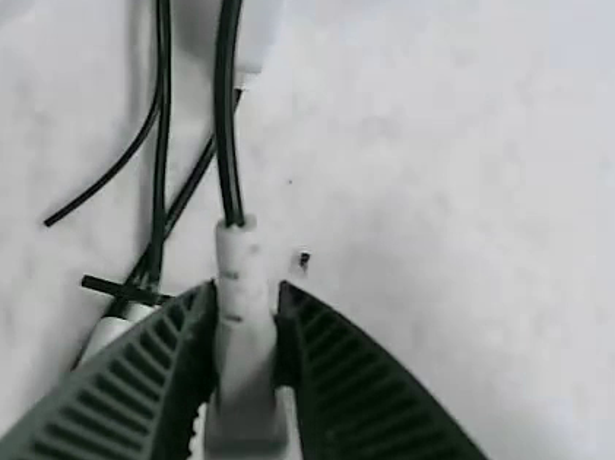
> What is the distance between the camera and pixel <533, 435>?
A. 300 millimetres
B. 568 millimetres
A. 300 millimetres
> Give me the range from the camera to pixel <276, 435>.
A. 217 millimetres
B. 119 millimetres
B. 119 millimetres
> Could you tell me how far apart pixel <162, 151> and pixel <393, 175> really are?
A. 103 millimetres
B. 198 millimetres
A. 103 millimetres
> Which one's nearer, pixel <557, 8> or pixel <158, 205>?
A. pixel <557, 8>
B. pixel <158, 205>
B. pixel <158, 205>
> Can you measure pixel <127, 221> to pixel <276, 435>?
A. 157 millimetres
B. 91 millimetres
A. 157 millimetres
